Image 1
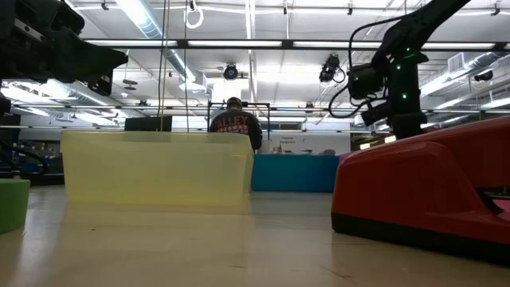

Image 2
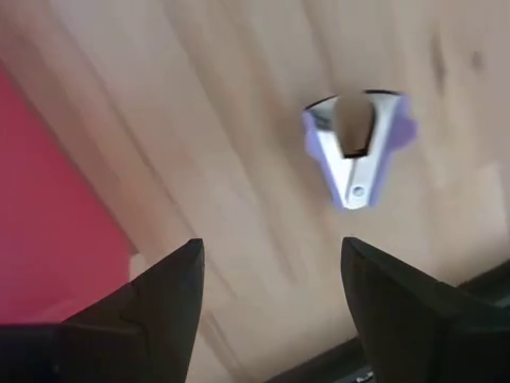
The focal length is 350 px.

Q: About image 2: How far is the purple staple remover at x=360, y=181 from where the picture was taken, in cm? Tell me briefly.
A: Looks like 15.8 cm.
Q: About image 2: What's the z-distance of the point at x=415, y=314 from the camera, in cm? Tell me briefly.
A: Maybe 7.0 cm.
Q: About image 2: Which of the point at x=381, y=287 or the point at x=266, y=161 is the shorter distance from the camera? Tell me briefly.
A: The point at x=381, y=287 is the nearer one.
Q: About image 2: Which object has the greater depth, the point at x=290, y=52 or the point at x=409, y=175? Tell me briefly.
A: The point at x=409, y=175 is further.
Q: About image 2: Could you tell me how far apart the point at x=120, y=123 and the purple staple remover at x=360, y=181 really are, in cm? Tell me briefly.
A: About 10.8 cm, straight-line.
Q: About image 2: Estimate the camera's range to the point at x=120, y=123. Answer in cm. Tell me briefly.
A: Looks like 14.2 cm.
